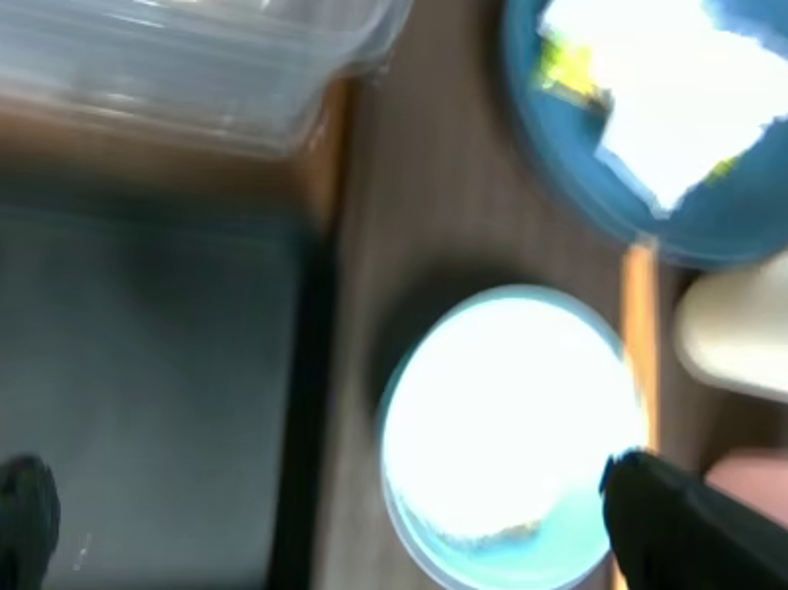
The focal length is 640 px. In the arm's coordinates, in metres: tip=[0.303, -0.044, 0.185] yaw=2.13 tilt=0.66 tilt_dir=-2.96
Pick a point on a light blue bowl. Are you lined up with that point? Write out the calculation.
Light blue bowl: at (514, 571)
Where the gripper would land, going straight down: (200, 398)
Gap right in the picture ~ 0.139 m
Gap up in the picture ~ -0.075 m
Picture right, in the arm's axes = (cos(yaw), sin(yaw)) = (cos(2.13), sin(2.13)) = (-0.531, 0.848)
Picture up, in the arm's axes = (-sin(yaw), cos(yaw)) = (-0.848, -0.531)
Move = gap right * picture right + gap up * picture up = 0.139 * (-0.531, 0.848) + (-0.075) * (-0.848, -0.531) = (-0.010, 0.158) m
Target = tip + move = (0.303, -0.044) + (-0.010, 0.158) = (0.293, 0.114) m
Distance to move = sqrt((-0.010)**2 + 0.158**2) = 0.158 m
Lined up (within 0.02 m)? 0.158 >= 0.02, so no
